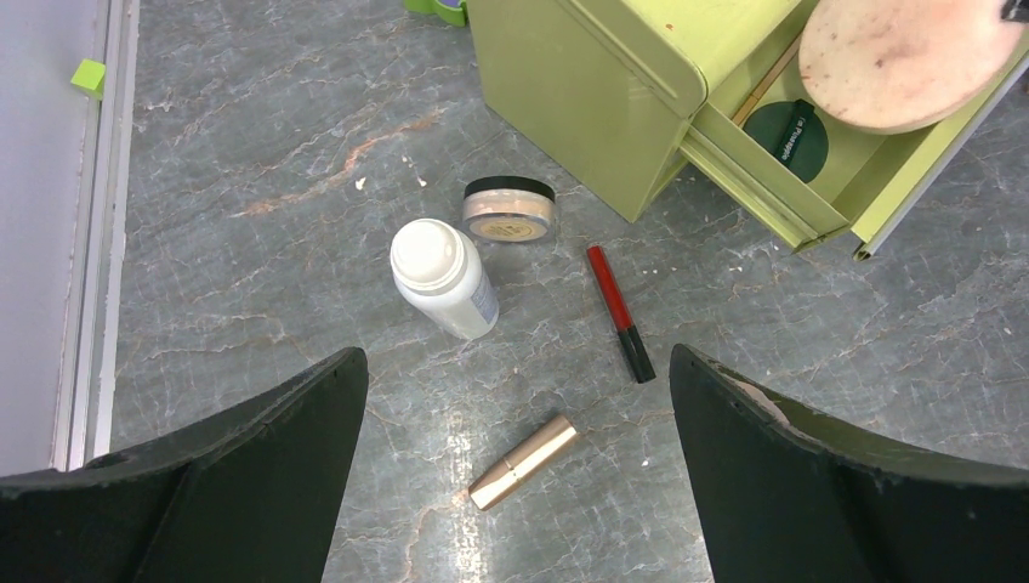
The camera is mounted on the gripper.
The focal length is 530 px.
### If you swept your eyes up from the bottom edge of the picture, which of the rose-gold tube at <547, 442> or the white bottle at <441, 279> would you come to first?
The rose-gold tube.

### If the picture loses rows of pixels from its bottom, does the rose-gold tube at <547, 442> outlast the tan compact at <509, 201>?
No.

